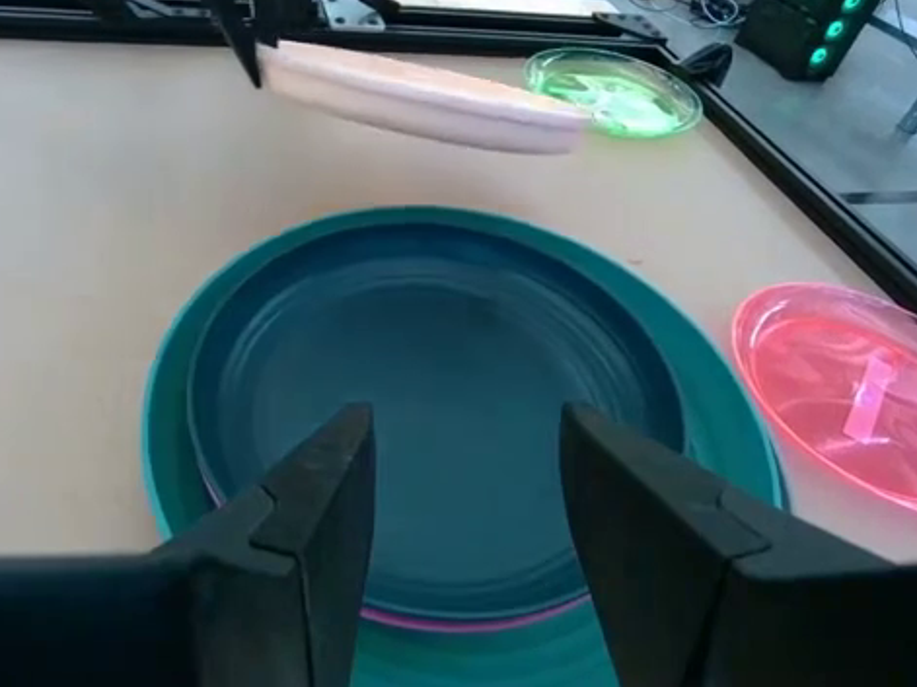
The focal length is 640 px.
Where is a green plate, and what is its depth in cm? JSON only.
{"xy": [641, 104], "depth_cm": 56.1}
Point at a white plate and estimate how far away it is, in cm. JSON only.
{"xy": [402, 96], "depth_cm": 30.2}
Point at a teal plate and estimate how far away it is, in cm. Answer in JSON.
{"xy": [550, 654], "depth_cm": 22.3}
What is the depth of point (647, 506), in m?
0.074
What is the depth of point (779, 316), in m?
0.380
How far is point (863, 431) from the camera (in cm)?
32.4
